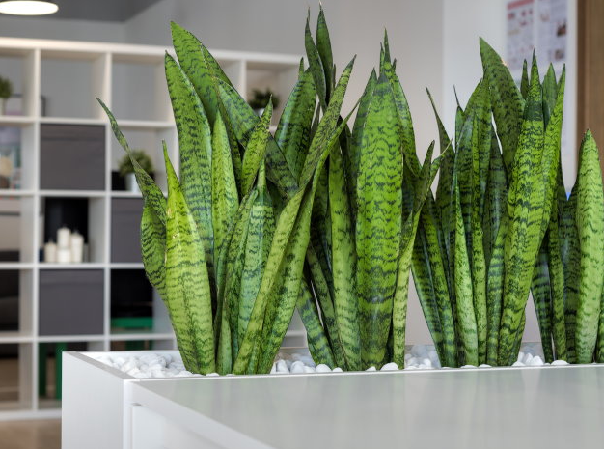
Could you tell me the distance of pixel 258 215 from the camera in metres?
1.22

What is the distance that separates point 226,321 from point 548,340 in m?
0.49

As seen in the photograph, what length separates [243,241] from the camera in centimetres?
124

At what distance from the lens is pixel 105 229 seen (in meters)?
4.60

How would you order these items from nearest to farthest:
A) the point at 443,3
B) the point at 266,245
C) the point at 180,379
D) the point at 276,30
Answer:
the point at 180,379
the point at 266,245
the point at 443,3
the point at 276,30

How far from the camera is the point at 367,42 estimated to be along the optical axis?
192 inches

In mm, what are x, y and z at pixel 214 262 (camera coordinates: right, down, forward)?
(-113, 49, 1289)

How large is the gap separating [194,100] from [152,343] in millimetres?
3988

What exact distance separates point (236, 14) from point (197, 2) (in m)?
0.74

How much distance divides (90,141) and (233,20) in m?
2.12

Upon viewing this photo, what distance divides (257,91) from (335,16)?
57 centimetres

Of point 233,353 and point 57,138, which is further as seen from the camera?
point 57,138

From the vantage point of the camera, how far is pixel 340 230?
129 cm

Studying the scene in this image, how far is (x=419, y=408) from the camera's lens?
843 mm

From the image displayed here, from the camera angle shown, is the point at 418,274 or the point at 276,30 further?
the point at 276,30

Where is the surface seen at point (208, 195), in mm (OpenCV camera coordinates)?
(-121, -38, 1291)

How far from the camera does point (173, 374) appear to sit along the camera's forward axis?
4.28ft

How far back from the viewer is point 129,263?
463cm

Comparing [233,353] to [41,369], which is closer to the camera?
[233,353]

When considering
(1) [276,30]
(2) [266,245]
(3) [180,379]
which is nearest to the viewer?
(3) [180,379]

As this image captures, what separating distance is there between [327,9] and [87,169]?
63.1 inches

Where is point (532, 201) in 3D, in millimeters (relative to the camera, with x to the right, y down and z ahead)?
(298, -30, 1291)

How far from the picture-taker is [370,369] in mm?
1304
